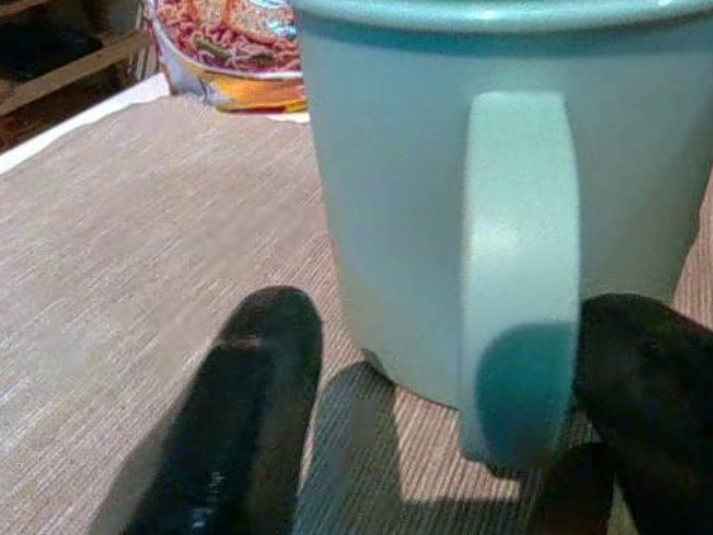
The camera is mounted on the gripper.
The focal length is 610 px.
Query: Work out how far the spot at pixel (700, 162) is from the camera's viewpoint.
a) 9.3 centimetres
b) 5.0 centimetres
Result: a
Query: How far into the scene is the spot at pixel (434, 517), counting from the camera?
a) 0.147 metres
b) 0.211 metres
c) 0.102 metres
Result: c
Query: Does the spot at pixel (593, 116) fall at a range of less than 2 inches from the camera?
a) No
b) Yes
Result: a
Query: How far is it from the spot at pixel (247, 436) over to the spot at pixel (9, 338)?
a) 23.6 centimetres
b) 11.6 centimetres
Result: b
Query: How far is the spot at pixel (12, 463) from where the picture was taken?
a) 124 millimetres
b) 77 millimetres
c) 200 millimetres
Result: a
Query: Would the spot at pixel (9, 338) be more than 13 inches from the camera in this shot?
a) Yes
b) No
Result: b
